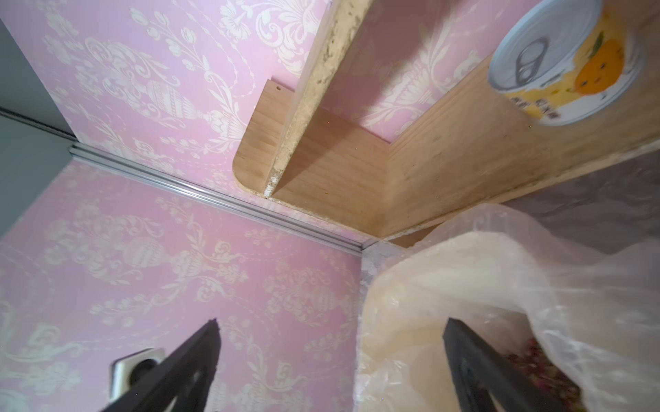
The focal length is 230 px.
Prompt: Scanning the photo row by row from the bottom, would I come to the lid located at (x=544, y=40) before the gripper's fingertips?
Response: no

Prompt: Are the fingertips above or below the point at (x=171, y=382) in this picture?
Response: above

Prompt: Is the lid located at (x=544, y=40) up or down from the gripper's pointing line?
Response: up

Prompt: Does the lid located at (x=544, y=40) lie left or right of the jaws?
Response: right

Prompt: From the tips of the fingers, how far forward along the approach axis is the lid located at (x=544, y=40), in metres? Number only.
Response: 0.150

